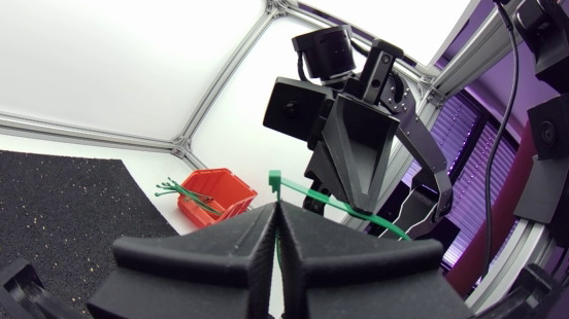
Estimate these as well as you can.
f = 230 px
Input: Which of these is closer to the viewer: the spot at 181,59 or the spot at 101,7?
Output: The spot at 101,7
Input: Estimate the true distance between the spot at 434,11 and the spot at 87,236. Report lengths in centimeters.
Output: 87.4 cm
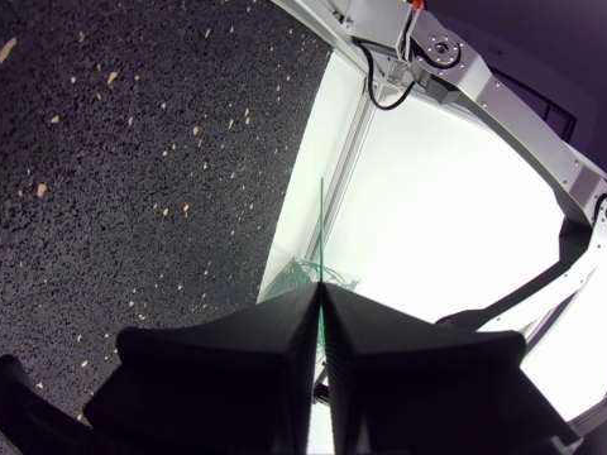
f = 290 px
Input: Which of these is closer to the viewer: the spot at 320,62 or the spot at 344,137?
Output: The spot at 320,62
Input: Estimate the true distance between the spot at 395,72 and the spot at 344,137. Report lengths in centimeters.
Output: 19.6 cm
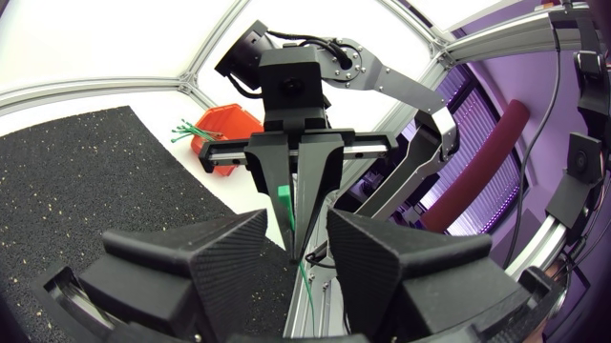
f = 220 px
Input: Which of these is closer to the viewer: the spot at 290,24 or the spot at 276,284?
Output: The spot at 276,284
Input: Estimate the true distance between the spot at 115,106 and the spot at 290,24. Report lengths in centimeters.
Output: 64.1 cm
